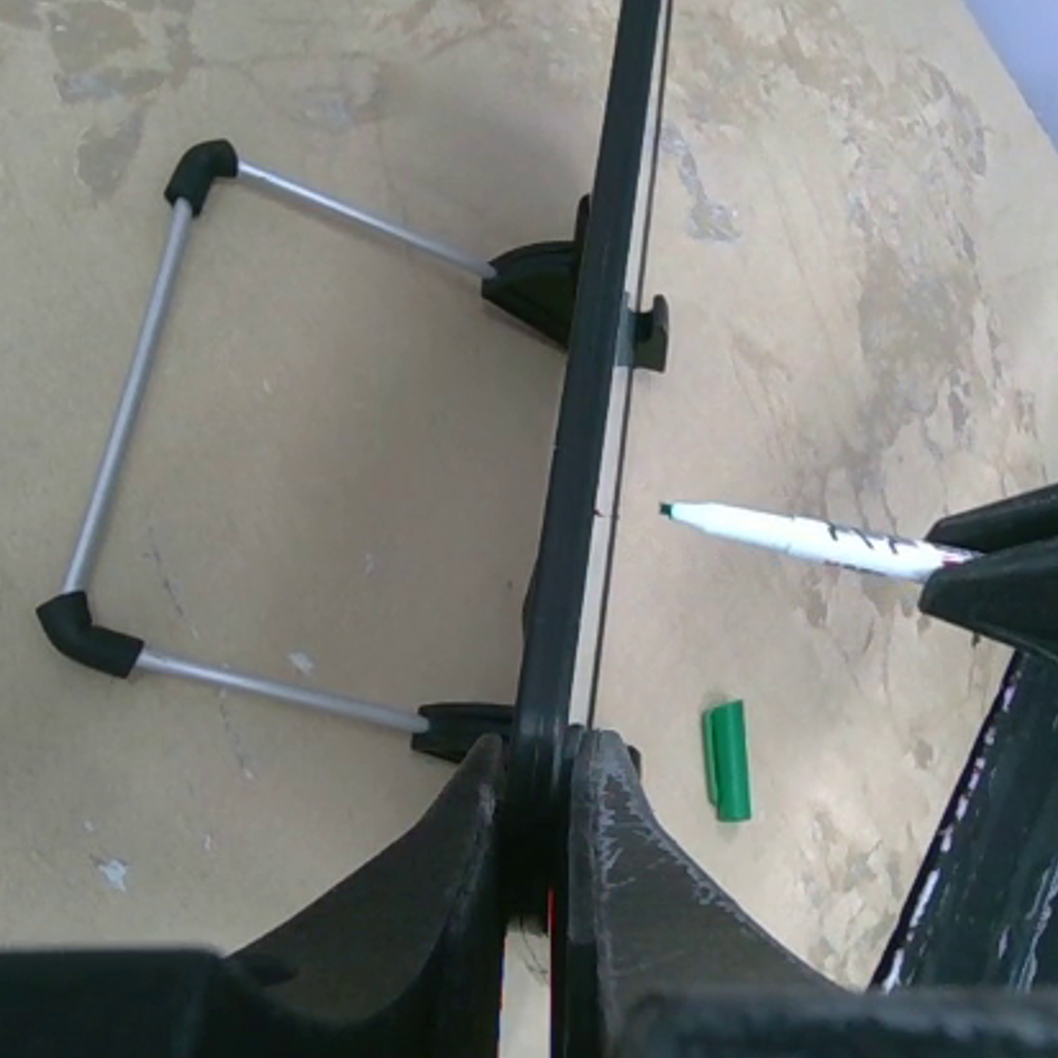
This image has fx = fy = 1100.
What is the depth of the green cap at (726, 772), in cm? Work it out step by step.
Real size ≈ 4.0 cm
Opposite edges: (722, 706), (730, 821)
Apparent size = √((730 - 722)² + (821 - 706)²) = 115 px
Depth = focal length · real size / apparent size = 1100 · 4.0 / 115 = 38.3 cm
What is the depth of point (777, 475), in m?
0.45
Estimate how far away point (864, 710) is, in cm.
44.5
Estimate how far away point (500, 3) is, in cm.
42.2
